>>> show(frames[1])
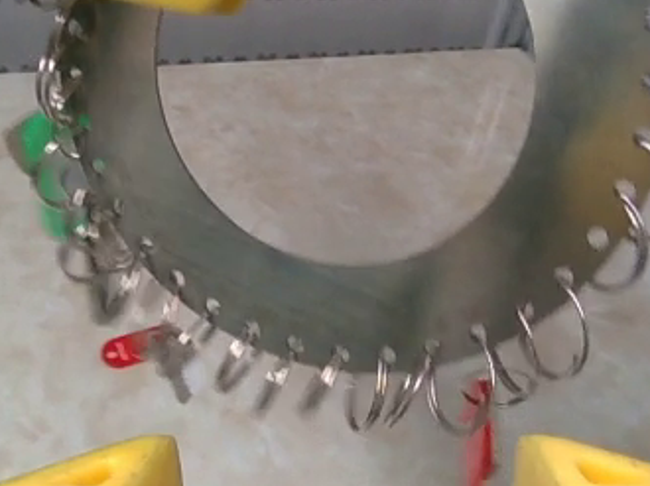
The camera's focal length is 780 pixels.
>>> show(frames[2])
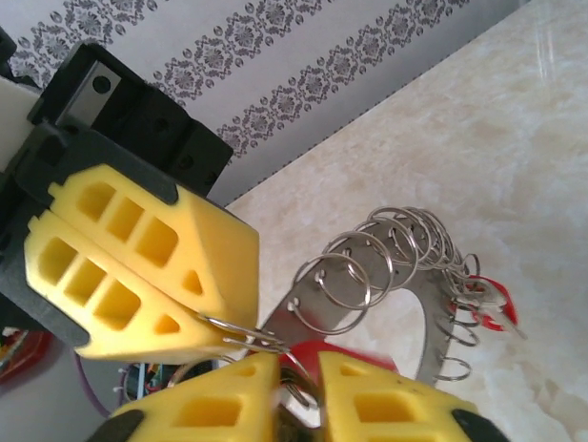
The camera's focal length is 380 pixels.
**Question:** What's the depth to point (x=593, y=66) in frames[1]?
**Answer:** ~5.9 inches.

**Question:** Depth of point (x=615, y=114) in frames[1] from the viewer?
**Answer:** ~6.0 inches.

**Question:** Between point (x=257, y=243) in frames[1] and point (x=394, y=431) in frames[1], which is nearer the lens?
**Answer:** Point (x=257, y=243) in frames[1].

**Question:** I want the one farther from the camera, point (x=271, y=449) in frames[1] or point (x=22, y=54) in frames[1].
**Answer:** Point (x=22, y=54) in frames[1].

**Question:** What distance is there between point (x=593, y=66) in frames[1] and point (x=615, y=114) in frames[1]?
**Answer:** ~0.4 inches.

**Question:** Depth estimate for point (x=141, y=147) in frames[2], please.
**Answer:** ~5.6 inches.

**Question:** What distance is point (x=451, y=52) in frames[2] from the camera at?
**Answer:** ~27.7 inches.

